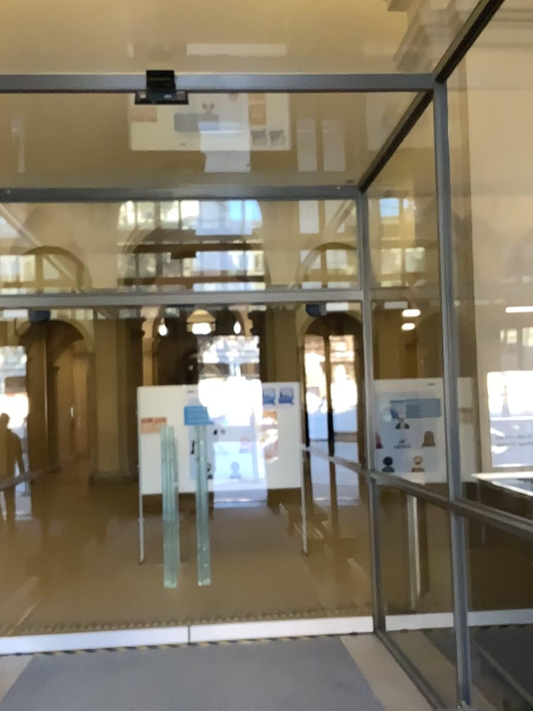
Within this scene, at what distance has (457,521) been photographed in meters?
3.93

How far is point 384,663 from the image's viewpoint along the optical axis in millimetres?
4881

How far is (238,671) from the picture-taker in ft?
15.9

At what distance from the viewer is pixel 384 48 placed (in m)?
3.87

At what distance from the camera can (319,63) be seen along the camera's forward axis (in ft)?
13.2

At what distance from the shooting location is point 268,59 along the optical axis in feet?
12.9

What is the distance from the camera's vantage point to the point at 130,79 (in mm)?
4031

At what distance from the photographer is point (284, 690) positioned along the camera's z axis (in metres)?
4.51

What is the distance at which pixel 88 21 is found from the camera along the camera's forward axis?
11.4ft
